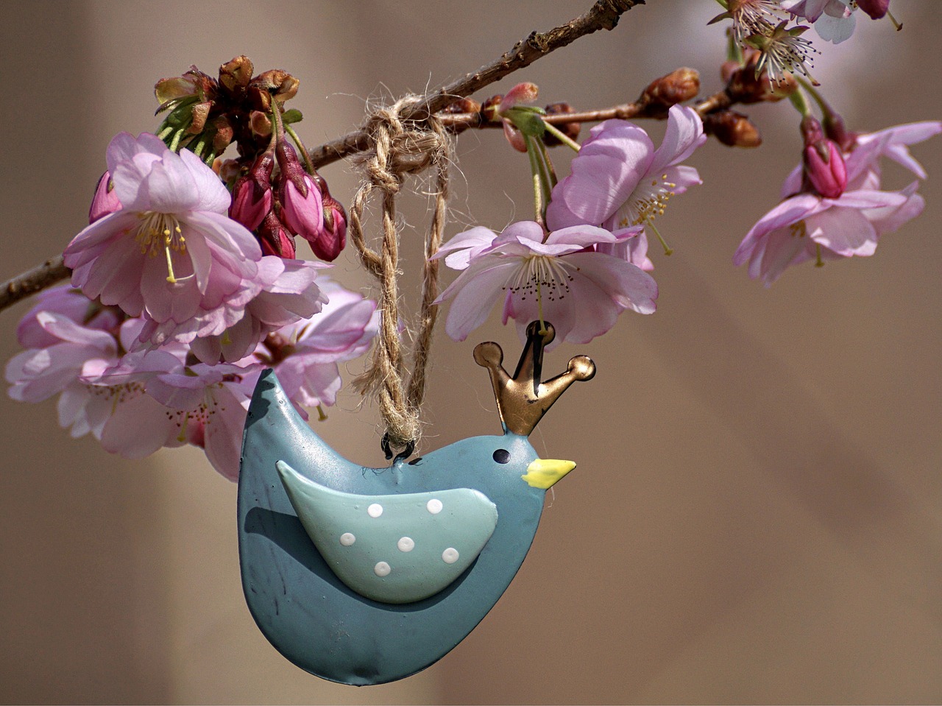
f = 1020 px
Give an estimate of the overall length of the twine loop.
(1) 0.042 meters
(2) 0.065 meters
(2) 0.065 meters
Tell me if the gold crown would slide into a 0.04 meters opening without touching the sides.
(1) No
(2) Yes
(2) Yes
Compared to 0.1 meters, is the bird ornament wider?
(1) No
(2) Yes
(1) No
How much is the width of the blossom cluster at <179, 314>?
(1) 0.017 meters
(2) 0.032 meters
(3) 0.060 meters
(3) 0.060 meters
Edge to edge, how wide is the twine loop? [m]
0.014 meters
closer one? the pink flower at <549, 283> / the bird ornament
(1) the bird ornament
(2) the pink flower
(1) the bird ornament
